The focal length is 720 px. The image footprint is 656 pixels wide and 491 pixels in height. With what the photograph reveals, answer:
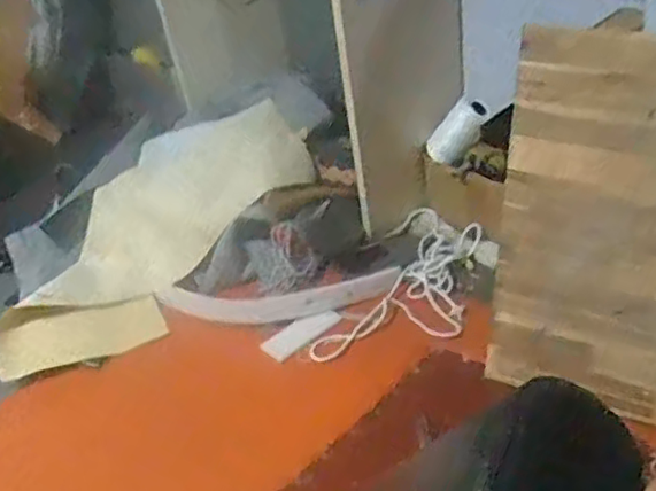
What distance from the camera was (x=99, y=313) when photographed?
1.281 metres

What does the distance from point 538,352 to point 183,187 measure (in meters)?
0.776

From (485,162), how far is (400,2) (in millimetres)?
322

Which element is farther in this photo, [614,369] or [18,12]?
[18,12]

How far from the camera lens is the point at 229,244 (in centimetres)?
130.5

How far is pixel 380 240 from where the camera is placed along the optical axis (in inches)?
52.46

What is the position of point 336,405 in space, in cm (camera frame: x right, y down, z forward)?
(1.4, 25.7, 114.6)

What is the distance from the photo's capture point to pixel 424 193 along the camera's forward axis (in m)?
1.326

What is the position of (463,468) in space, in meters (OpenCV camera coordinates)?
(0.182, 0.300, 0.936)

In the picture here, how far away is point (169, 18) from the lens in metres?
1.541

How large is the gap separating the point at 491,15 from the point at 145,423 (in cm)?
89.2

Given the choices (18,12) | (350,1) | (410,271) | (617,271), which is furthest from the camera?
(18,12)

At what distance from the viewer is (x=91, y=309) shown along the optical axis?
1.275 metres

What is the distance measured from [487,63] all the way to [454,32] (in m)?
0.083

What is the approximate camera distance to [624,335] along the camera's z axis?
0.927 meters

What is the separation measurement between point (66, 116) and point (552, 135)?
3.959 feet

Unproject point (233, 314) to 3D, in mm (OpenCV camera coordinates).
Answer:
(-156, 119, 1235)

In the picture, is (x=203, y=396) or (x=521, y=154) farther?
(x=203, y=396)

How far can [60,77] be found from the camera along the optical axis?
1701 millimetres

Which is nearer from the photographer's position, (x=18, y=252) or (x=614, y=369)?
(x=614, y=369)

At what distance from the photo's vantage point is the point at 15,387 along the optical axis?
1209 mm

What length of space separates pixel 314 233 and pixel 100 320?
1.292 feet

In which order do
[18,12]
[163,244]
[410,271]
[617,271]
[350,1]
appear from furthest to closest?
[18,12]
[163,244]
[410,271]
[350,1]
[617,271]
